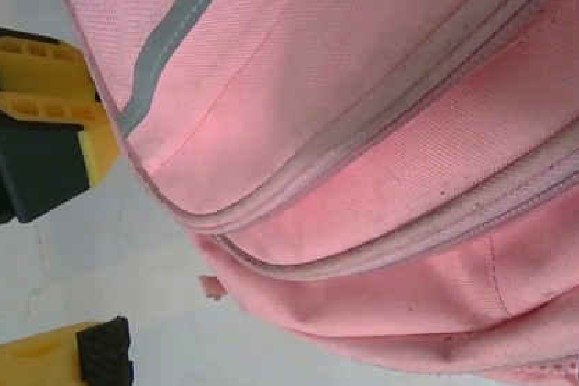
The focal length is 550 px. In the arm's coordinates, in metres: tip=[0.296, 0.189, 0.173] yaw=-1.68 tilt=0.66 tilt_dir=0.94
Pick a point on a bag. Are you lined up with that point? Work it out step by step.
Bag: at (429, 195)
Spot straight below the gripper: (507, 237)
Gap right in the picture ≈ -0.013 m
Gap up in the picture ≈ 0.015 m
Picture right, in the arm's axes = (cos(yaw), sin(yaw)) = (cos(-1.68), sin(-1.68)) = (-0.109, -0.994)
Picture up, in the arm's axes = (-sin(yaw), cos(yaw)) = (0.994, -0.109)
Move = gap right × picture right + gap up × picture up = -0.013 × (-0.109, -0.994) + 0.015 × (0.994, -0.109) = (0.016, 0.011) m
Goal = tip + move = (0.296, 0.189) + (0.016, 0.011) = (0.312, 0.200) m
Distance to move = √(0.016² + 0.011²) = 0.019 m
Lined up (within 0.02 m)? 0.019 < 0.02, so yes
